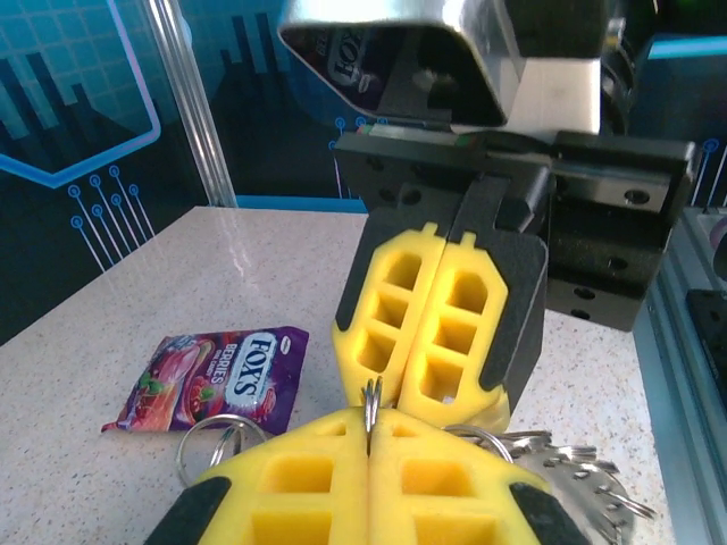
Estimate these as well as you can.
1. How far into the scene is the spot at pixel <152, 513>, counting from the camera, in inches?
13.2 inches.
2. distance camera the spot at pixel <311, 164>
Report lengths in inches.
30.9 inches.
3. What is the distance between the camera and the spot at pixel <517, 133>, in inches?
5.1 inches.
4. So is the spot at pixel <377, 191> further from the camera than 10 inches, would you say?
No.
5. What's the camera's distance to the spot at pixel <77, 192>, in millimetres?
619 millimetres.
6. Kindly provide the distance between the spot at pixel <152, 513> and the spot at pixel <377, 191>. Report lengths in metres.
0.328 metres.
